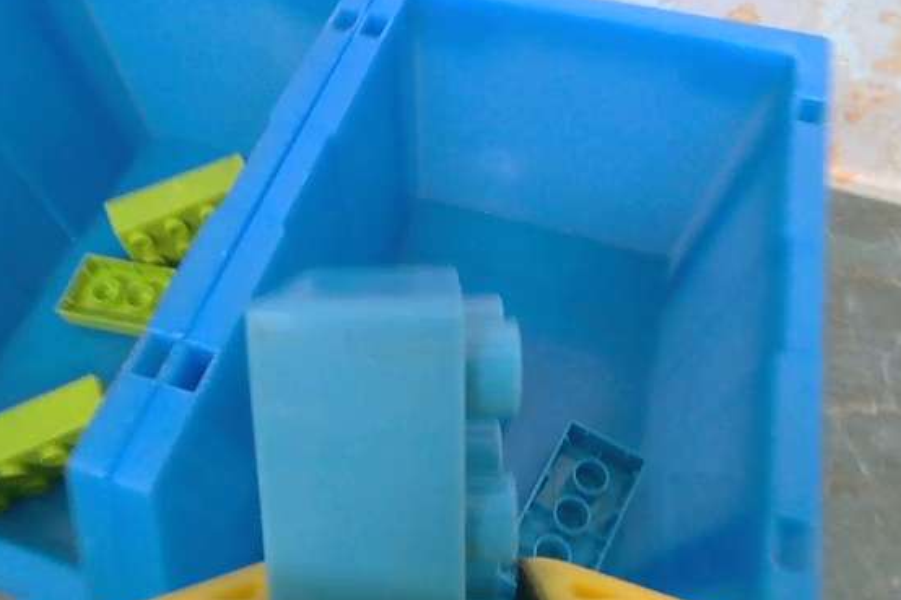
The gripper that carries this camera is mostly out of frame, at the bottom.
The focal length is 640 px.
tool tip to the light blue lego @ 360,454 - 0.042 meters
